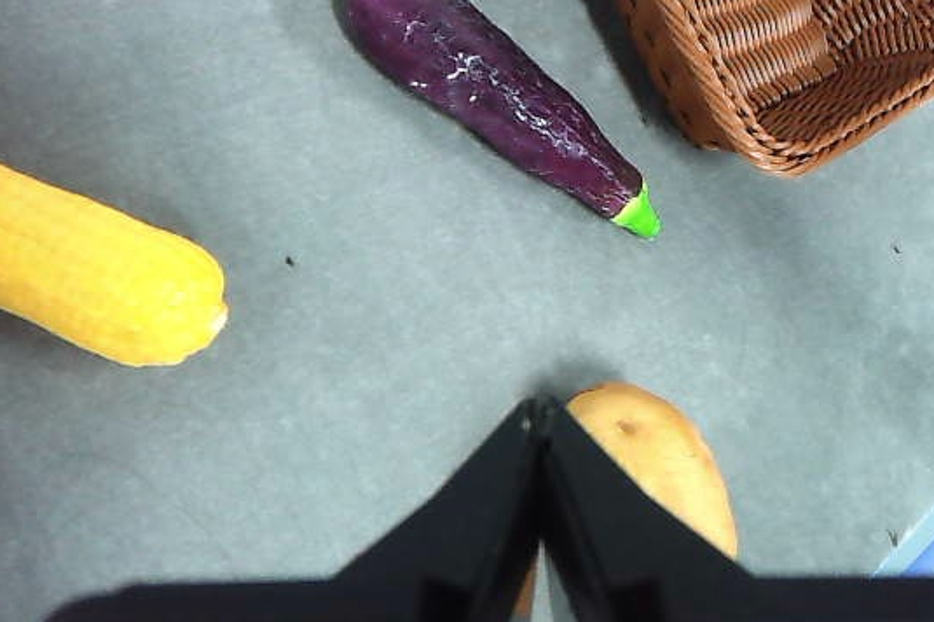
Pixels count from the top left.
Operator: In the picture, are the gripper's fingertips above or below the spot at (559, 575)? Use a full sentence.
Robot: The gripper's fingertips appear above the spot at (559, 575) in the picture.
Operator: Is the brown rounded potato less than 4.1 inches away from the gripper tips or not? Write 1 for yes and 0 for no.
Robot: 0
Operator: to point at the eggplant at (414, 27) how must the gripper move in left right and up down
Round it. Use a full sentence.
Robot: Aiming the tool tip at the eggplant without moving forward requires 2 inches to the left and 2 inches up.
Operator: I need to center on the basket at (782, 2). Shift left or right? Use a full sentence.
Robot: To grasp the basket, the jaws have to slide right.
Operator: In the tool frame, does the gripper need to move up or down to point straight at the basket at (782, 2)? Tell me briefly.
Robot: The gripper should go up.
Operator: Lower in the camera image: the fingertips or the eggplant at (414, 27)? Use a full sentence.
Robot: In the camera image, the fingertips appear lower than the eggplant at (414, 27).
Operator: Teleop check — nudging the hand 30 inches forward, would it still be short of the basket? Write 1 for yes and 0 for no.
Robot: 0
